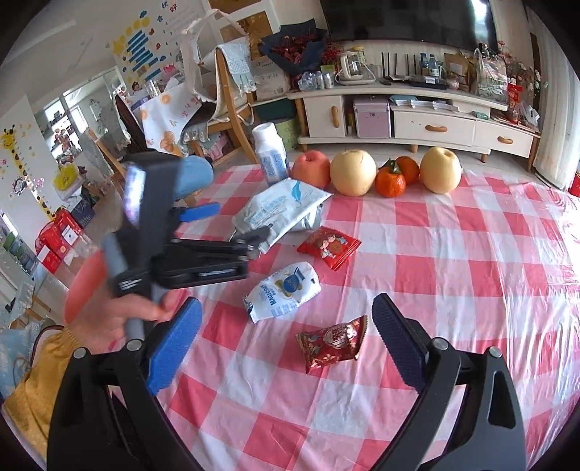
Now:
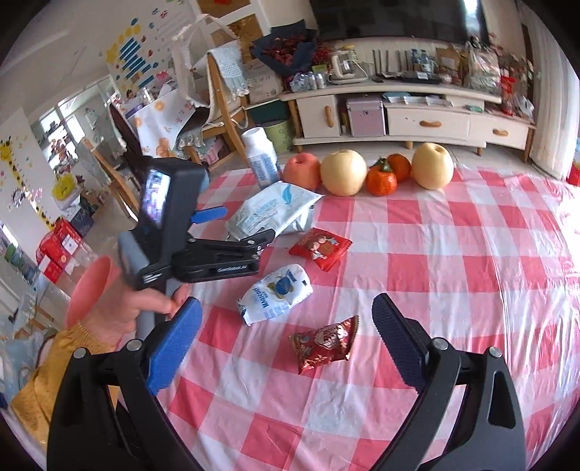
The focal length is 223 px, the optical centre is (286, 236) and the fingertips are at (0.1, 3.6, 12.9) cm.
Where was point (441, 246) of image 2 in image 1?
[448, 250]
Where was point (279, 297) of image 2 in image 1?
[287, 295]
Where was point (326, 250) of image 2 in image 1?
[335, 249]
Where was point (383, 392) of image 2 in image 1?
[390, 392]
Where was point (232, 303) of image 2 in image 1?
[238, 300]
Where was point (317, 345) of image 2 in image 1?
[325, 344]
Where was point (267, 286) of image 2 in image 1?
[275, 283]
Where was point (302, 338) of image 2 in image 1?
[309, 336]
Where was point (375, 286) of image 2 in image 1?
[383, 287]
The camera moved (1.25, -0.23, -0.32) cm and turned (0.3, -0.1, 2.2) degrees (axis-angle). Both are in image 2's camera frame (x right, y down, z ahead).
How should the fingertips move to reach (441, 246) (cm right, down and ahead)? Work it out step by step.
Match in image 1: (448, 250)
Lens distortion: too large to triangulate
Depth by eye ≈ 25.3 cm
Right of the camera ≈ 21.5 cm
Down from the camera ≈ 1.4 cm
From the fingertips = (right, down, depth) - fingertips = (21.5, 1.4, 25.3) - (0.1, 3.6, 12.9) = (21.4, -2.2, 12.4) cm
Would closing now pinch that exact spot? no
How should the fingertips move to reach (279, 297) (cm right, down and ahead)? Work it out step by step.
Match in image 1: (287, 295)
Lens distortion: small
With the camera's turn undone = (287, 295) rotated by (-0.3, 0.1, -2.2) degrees = (290, 296)
Disparity in x = 290 - 279 = 11 px
Pixels from centre = 290 - 286 = 4 px
Depth = (focal length × move right - pixels from centre × move ahead) / disparity = (223 × 1.25 - 4 × (-0.32)) / 11 = (278.75 - (-1.28)) / 11 = 280.03 / 11 = 25.5 cm
Right of the camera ≈ -0.8 cm
Down from the camera ≈ 7.2 cm
From the fingertips = (right, down, depth) - fingertips = (-0.8, 7.2, 25.5) - (0.1, 3.6, 12.9) = (-0.9, 3.6, 12.6) cm
Would closing now pinch that exact spot? no
